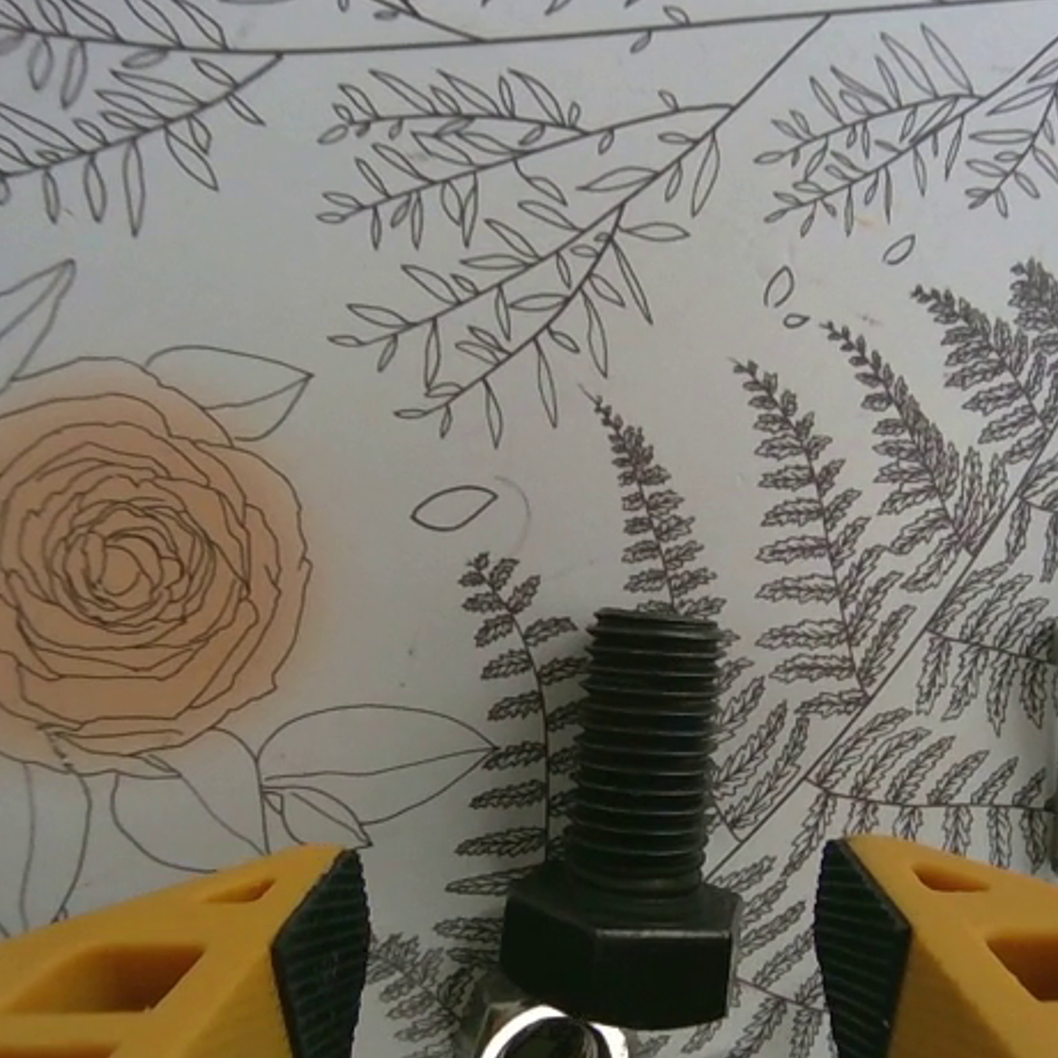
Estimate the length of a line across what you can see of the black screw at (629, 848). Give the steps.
Actual size ~ 4.0 cm
Opposite edges: (608, 1022), (659, 615)
Size in pixels = sqrt((659 - 608)**2 + (1022 - 615)**2) = 410 px
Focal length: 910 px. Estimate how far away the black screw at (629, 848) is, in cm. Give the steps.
Distance = focal length * actual size / size in pixels = 910 * 4.0 / 410 = 8.9 cm
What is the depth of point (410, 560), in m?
0.100
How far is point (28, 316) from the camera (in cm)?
8.9
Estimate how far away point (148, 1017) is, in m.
0.059
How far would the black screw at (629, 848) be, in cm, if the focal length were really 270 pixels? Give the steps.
Distance = focal length * actual size / size in pixels = 270 * 4.0 / 410 = 2.6 cm
